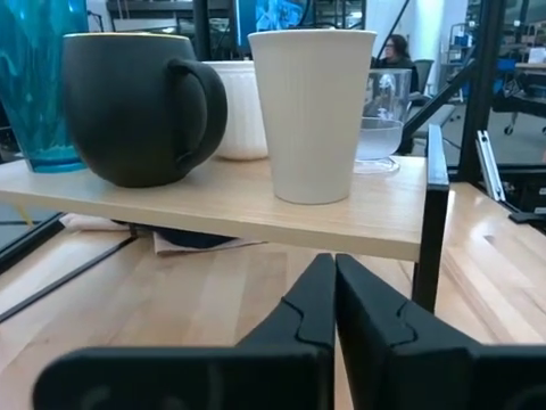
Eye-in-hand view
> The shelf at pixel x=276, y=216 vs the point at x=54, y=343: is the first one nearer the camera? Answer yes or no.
Yes
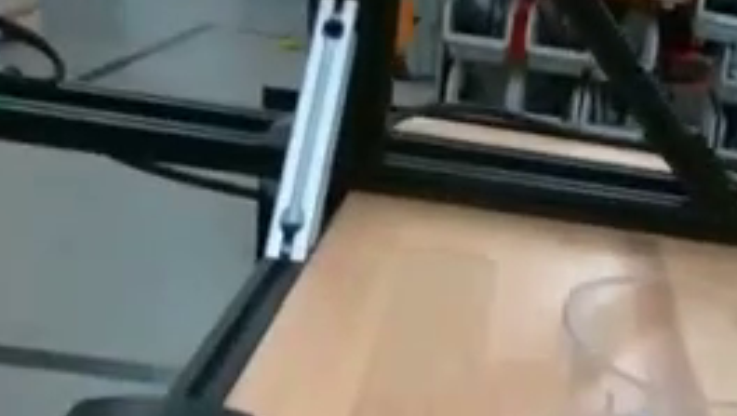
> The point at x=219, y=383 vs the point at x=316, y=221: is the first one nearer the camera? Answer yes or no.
Yes
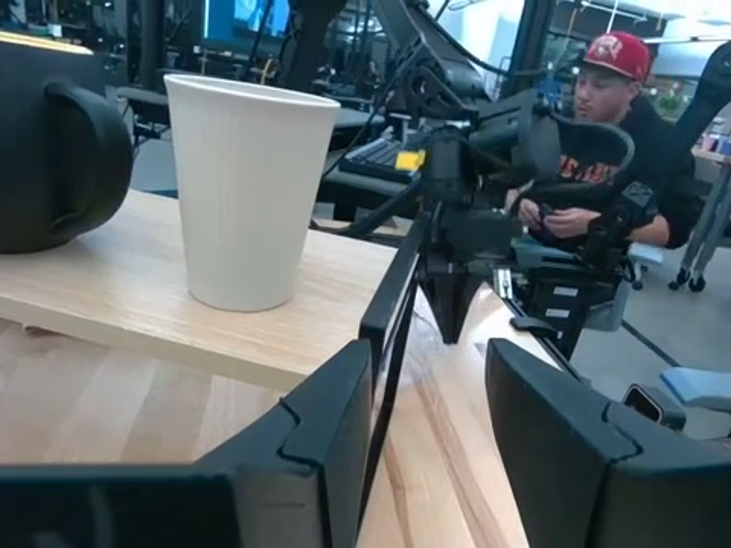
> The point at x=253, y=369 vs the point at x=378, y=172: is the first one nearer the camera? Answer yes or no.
Yes
